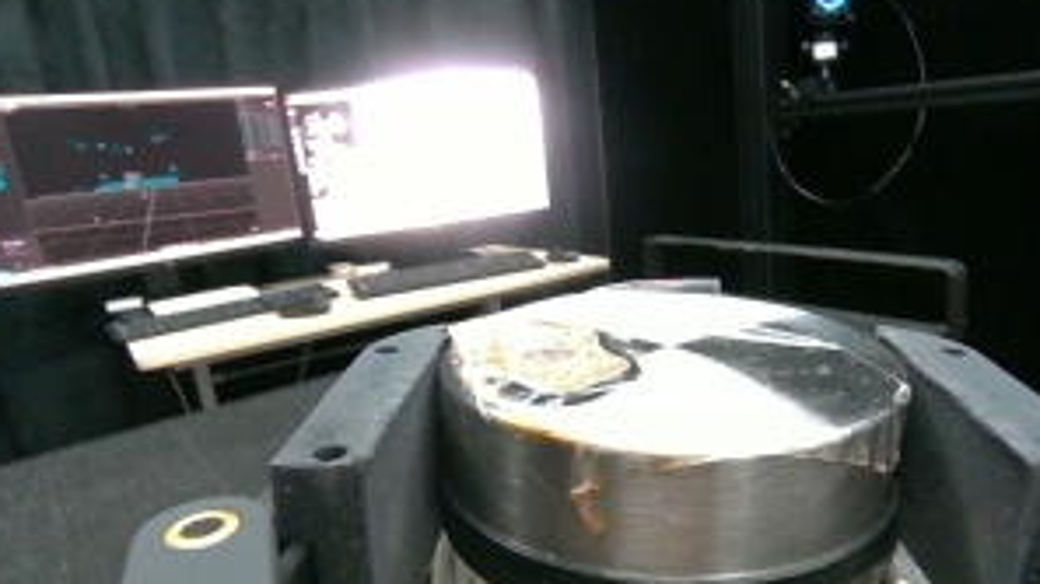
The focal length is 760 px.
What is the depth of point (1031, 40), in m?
1.202
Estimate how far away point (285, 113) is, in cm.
213.3
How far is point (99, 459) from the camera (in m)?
0.268
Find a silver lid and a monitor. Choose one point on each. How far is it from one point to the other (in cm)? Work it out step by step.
Silver lid: pixel (670, 473), depth ≈ 7.3 cm
Monitor: pixel (124, 180), depth ≈ 188.6 cm
Offset in the image plane ≈ 123.0 cm
Depth offset = 188.6 − 7.3 = 181.3 cm
Distance = √(offset in the image plane² + depth offset²) = √(123.0² + 181.3²) = 219.1 cm
